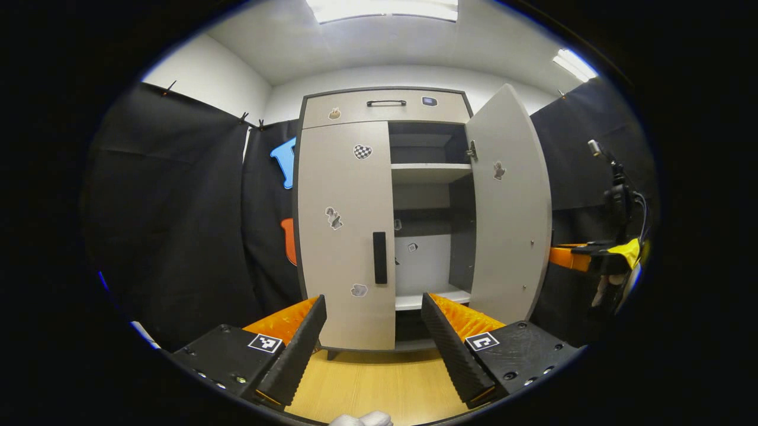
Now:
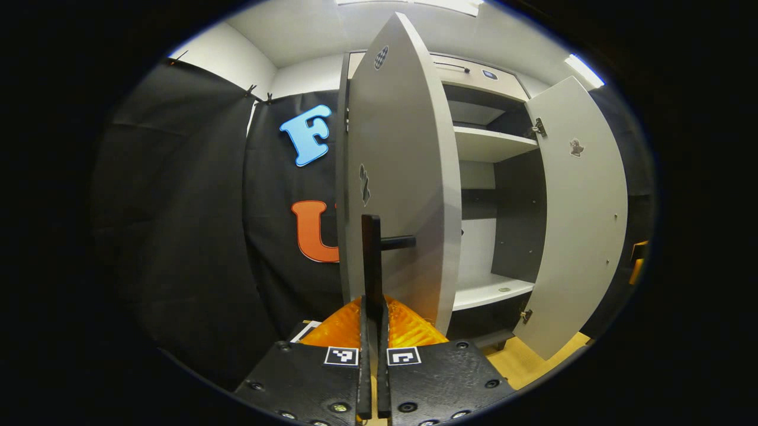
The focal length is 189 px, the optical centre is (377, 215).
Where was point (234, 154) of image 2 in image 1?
[232, 177]
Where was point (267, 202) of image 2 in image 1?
[261, 218]
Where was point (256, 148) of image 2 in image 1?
[251, 171]
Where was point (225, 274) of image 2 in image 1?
[228, 277]
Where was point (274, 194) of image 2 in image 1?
[266, 212]
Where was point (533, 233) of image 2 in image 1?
[469, 248]
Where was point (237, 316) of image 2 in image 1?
[237, 313]
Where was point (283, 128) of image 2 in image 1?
[273, 154]
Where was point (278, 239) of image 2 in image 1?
[271, 248]
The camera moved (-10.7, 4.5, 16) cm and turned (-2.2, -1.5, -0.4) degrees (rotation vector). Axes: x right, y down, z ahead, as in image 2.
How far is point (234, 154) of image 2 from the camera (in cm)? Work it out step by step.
Match in image 1: (232, 177)
Lens distortion: too large to triangulate
Depth by eye ≈ 61.9 cm
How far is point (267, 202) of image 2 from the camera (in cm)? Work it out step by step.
Match in image 1: (261, 218)
Lens distortion: too large to triangulate
Depth by eye ≈ 71.9 cm
